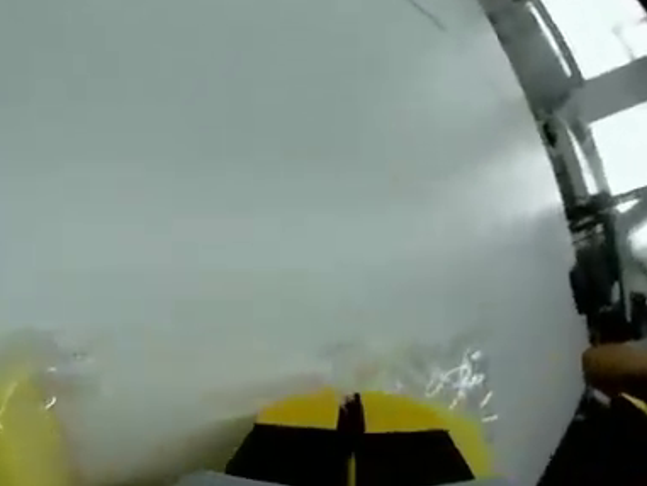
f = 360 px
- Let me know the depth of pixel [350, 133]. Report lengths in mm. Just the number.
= 194
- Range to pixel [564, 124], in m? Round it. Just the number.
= 1.76
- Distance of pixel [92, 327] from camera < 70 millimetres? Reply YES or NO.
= NO.
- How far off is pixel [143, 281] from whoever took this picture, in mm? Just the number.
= 104
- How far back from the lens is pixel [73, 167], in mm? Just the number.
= 94
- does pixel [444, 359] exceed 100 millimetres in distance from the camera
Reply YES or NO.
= YES.
